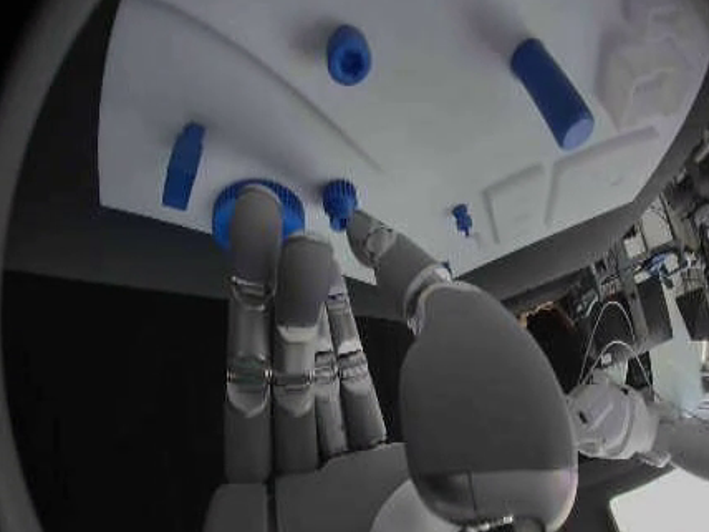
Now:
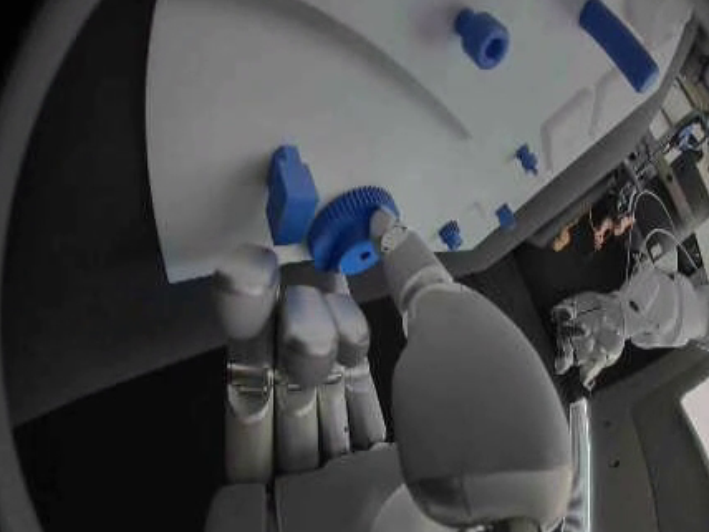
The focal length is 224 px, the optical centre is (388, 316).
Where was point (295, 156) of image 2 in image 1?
[198, 135]
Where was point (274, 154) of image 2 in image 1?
[185, 128]
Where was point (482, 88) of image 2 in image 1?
[395, 120]
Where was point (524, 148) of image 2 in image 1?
[461, 207]
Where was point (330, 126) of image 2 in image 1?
[235, 118]
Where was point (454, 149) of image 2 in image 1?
[372, 180]
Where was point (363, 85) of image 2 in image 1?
[264, 88]
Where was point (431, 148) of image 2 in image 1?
[343, 169]
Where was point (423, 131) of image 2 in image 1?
[331, 149]
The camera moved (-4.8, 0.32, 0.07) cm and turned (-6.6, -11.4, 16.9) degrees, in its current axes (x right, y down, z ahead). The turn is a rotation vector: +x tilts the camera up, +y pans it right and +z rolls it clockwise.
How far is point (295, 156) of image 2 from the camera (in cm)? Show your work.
In image 1: (198, 135)
Lens distortion: too large to triangulate
Depth by eye ≈ 7.2 cm
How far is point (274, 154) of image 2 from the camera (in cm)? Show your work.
In image 1: (185, 128)
Lens distortion: too large to triangulate
Depth by eye ≈ 7.1 cm
